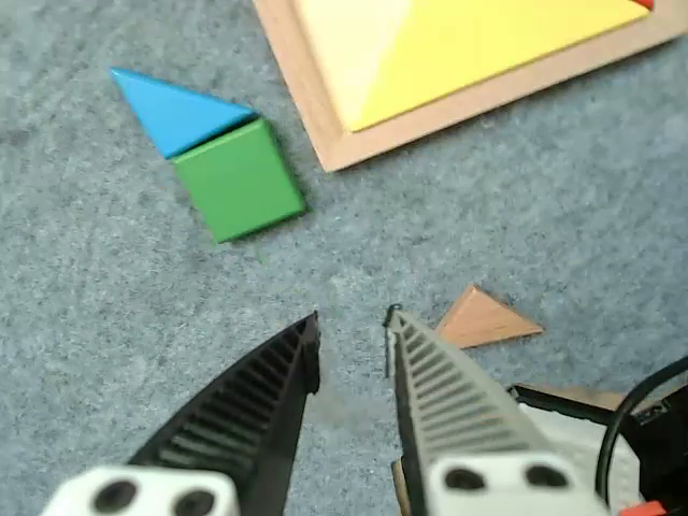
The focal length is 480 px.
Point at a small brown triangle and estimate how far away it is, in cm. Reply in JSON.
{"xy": [484, 318], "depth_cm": 18.6}
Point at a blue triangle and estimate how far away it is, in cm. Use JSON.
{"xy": [177, 108], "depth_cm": 15.9}
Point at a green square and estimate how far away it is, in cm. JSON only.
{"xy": [239, 177], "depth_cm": 16.7}
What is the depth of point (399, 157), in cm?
17.3
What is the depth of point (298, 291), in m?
0.19
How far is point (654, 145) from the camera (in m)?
0.17
